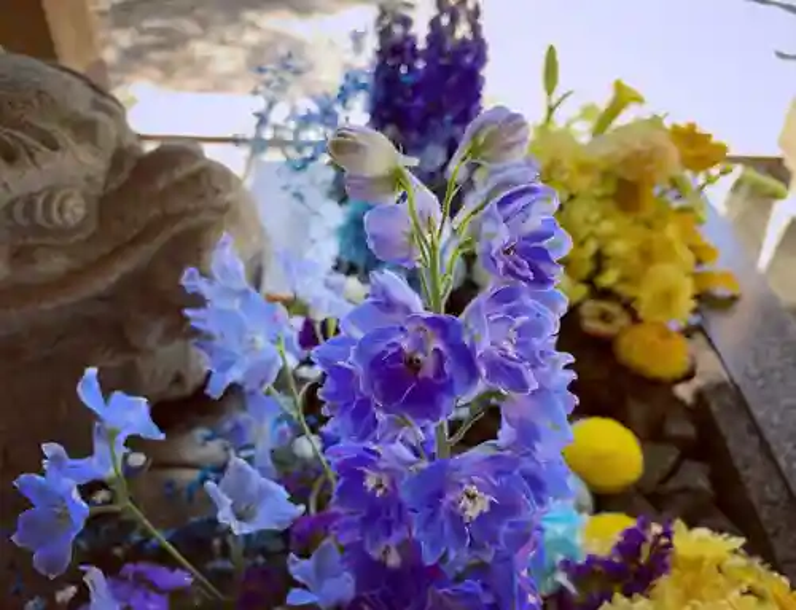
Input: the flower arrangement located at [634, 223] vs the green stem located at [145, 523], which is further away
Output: The flower arrangement
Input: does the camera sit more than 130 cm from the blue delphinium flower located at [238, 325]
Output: No
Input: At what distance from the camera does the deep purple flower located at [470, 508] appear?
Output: 76.6 cm
